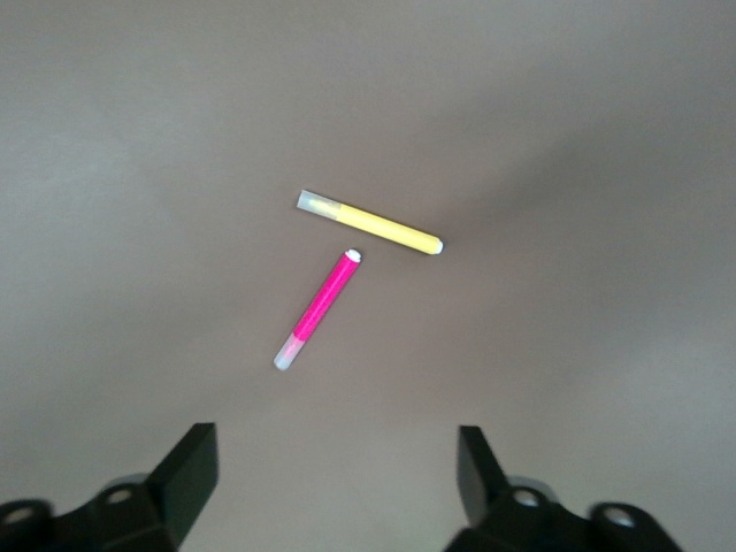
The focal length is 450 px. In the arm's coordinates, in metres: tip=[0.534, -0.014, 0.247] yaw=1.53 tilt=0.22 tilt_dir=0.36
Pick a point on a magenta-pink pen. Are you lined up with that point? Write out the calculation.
Magenta-pink pen: pixel (349, 261)
Spot straight below the gripper: (331, 256)
Error right in the image: about 0.015 m
Error up in the image: about -0.003 m
Image right, in the arm's axes = (cos(yaw), sin(yaw)) = (cos(1.53), sin(1.53)) = (0.041, 0.999)
Image up, in the arm's axes = (-sin(yaw), cos(yaw)) = (-0.999, 0.041)
Move = error right * image right + error up * image up = 0.015 * (0.041, 0.999) + (-0.003) * (-0.999, 0.041) = (0.004, 0.015) m
Target = tip + move = (0.534, -0.014) + (0.004, 0.015) = (0.538, 0.001) m
Distance to move = sqrt(0.004^2 + 0.015^2) = 0.016 m
Lined up (within 0.02 m)? 0.016 < 0.02, so yes
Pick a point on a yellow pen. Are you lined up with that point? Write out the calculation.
Yellow pen: pixel (311, 201)
Spot straight below the gripper: (331, 256)
Error right in the image: about -0.016 m
Error up in the image: about 0.051 m
Image right, in the arm's axes = (cos(yaw), sin(yaw)) = (cos(1.53), sin(1.53)) = (0.041, 0.999)
Image up, in the arm's axes = (-sin(yaw), cos(yaw)) = (-0.999, 0.041)
Move = error right * image right + error up * image up = -0.016 * (0.041, 0.999) + 0.051 * (-0.999, 0.041) = (-0.052, -0.014) m
Target = tip + move = (0.534, -0.014) + (-0.052, -0.014) = (0.482, -0.028) m
Distance to move = sqrt((-0.052)^2 + (-0.014)^2) = 0.054 m
Lined up (within 0.02 m)? 0.054 >= 0.02, so no
